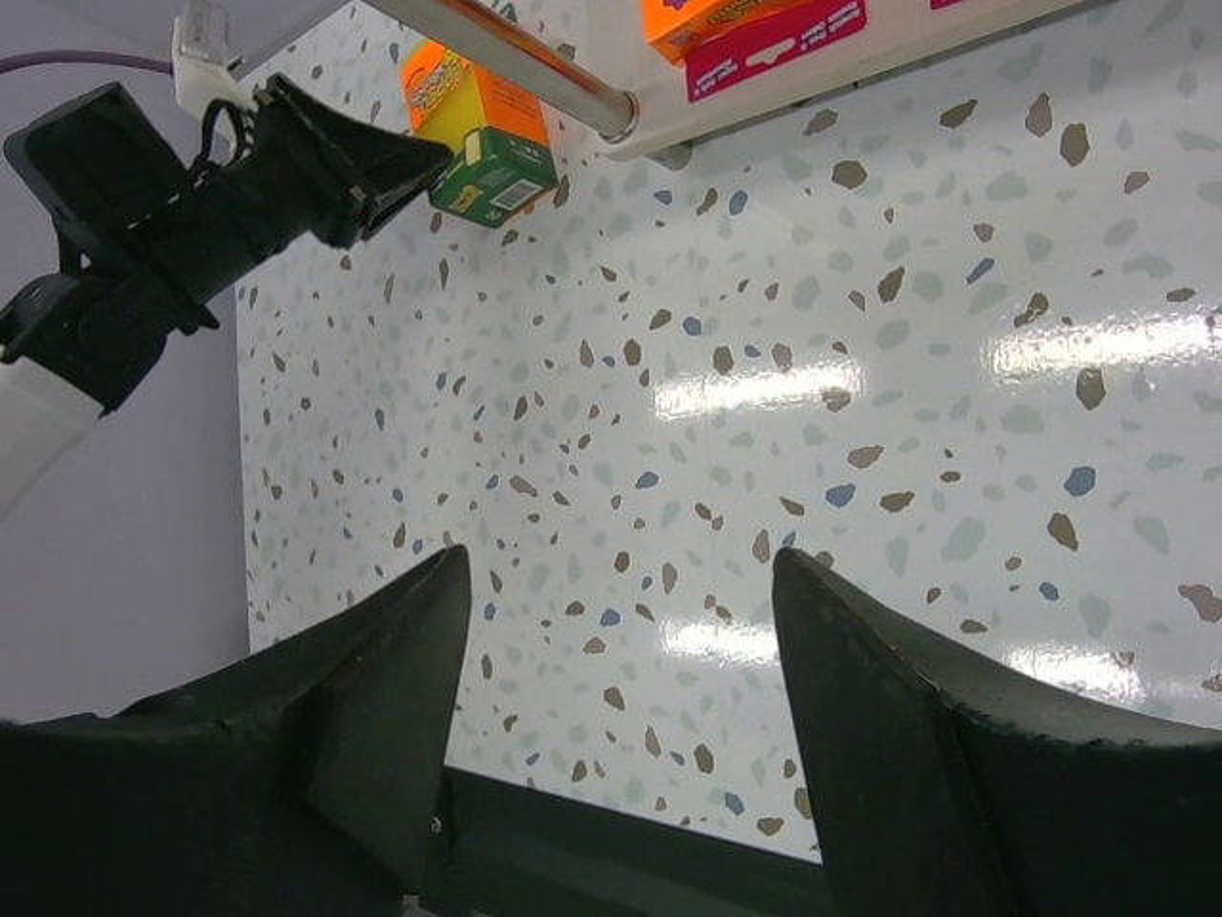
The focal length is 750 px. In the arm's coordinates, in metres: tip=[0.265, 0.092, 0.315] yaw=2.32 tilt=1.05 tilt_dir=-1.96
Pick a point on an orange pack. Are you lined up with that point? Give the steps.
Orange pack: at (673, 39)
Spot straight below the gripper: (970, 517)
Error right in the image ≈ -0.118 m
Error up in the image ≈ 0.250 m
Image right, in the arm's axes = (cos(yaw), sin(yaw)) = (cos(2.32), sin(2.32)) = (-0.681, 0.732)
Image up, in the arm's axes = (-sin(yaw), cos(yaw)) = (-0.732, -0.681)
Move = error right × image right + error up × image up = -0.118 × (-0.681, 0.732) + 0.250 × (-0.732, -0.681) = (-0.103, -0.257) m
Target = tip + move = (0.265, 0.092) + (-0.103, -0.257) = (0.162, -0.165) m
Distance to move = √((-0.103)² + (-0.257)²) = 0.277 m
Lined up (within 0.02 m)? 0.277 ≥ 0.02, so no
